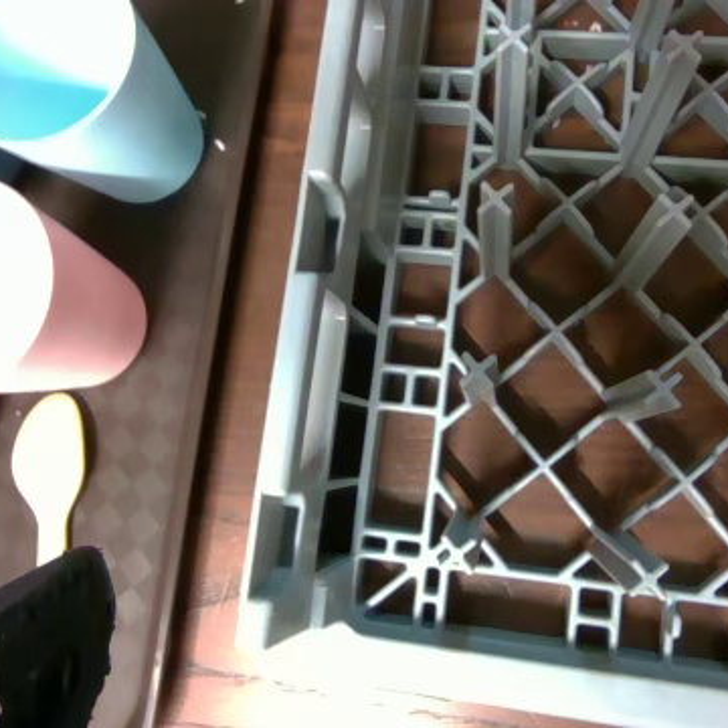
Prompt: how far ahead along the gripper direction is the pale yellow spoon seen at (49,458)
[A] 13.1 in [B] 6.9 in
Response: B

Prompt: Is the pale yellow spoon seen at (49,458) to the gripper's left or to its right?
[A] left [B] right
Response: A

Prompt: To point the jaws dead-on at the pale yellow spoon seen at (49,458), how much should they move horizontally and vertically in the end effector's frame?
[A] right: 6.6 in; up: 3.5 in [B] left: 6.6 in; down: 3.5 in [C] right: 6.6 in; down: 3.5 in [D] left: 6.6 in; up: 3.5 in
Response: B

